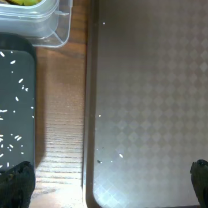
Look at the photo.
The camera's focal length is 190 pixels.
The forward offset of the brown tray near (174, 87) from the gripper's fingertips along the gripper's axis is 190 mm.
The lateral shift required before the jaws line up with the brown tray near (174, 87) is 93 mm to the right.
